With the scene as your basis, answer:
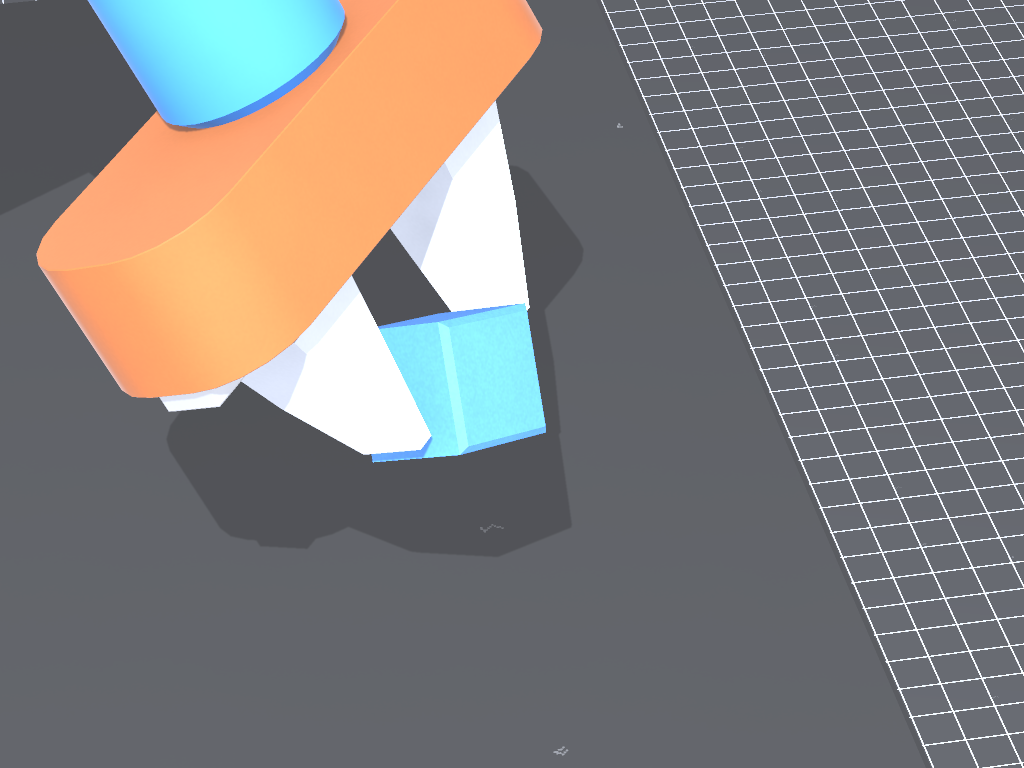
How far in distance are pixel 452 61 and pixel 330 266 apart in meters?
0.057

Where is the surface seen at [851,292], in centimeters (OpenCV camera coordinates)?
(20.7, -5.6, 217.3)

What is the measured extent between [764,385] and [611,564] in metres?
0.087

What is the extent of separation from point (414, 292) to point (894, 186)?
133.2cm

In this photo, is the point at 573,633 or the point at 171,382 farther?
the point at 573,633

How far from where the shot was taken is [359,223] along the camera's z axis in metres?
0.693

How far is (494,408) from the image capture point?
735mm

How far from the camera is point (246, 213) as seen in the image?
2.200 ft

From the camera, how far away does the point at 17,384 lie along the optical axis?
0.935m

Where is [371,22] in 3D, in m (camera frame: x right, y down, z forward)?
(-0.028, -0.071, 0.703)

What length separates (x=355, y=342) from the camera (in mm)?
708

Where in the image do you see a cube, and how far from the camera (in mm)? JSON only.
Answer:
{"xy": [468, 378], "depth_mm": 729}

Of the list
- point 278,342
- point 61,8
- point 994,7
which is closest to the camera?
point 278,342

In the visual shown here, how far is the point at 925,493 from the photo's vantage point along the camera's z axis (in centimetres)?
201.0

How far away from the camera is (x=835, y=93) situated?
7.749ft

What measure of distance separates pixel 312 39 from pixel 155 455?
0.239 metres

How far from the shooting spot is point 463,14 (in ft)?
2.364
